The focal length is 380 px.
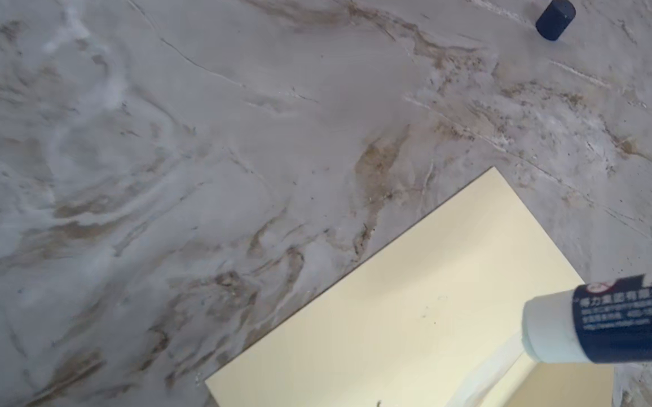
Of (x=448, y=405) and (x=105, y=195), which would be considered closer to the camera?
(x=448, y=405)

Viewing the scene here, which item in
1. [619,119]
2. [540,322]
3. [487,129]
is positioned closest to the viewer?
[540,322]

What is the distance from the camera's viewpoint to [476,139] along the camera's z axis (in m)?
0.270

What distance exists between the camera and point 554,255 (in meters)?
0.240

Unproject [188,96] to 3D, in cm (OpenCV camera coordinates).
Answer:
(-8.0, -5.9, 24.9)

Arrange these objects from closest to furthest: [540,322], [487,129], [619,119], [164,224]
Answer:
[540,322]
[164,224]
[487,129]
[619,119]

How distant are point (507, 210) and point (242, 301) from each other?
0.591 ft

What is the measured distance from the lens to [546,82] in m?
0.308

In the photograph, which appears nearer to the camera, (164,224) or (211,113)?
(164,224)

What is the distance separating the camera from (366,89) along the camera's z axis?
0.273 metres

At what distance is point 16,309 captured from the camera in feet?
0.633

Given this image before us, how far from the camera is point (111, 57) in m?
0.253

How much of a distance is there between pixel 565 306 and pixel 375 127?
17.3cm

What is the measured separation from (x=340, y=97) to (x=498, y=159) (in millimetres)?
122

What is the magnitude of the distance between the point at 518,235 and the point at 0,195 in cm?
28.6

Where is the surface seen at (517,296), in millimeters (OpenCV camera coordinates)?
(123, 56, 224)

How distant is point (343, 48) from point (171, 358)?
21.5 centimetres

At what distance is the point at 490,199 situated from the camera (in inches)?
9.87

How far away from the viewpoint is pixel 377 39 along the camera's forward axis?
0.963 ft

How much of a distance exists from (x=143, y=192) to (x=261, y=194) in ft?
0.193

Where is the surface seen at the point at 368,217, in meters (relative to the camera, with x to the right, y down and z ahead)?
(0.027, 0.009, 0.233)

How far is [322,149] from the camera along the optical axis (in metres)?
0.248

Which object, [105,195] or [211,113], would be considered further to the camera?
[211,113]
